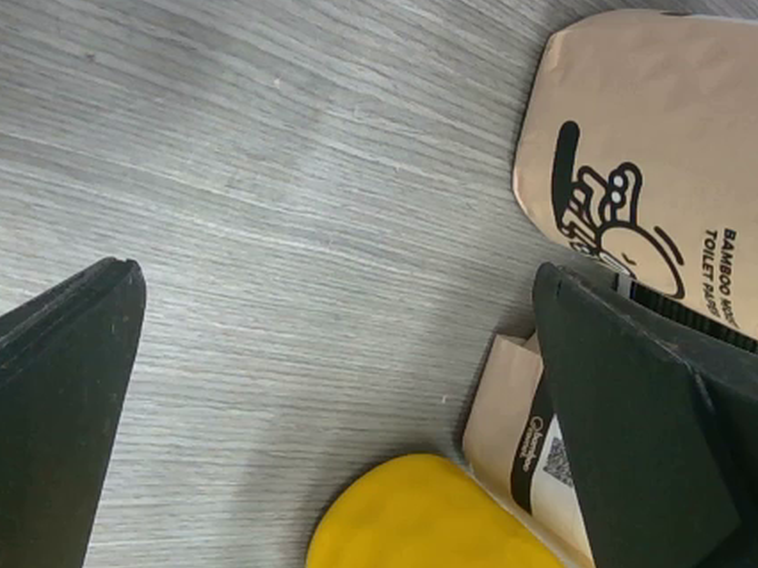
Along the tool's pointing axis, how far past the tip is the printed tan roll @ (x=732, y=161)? About 5.0 centimeters
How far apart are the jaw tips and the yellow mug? About 14.8 centimeters
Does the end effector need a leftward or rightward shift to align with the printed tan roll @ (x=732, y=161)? Right
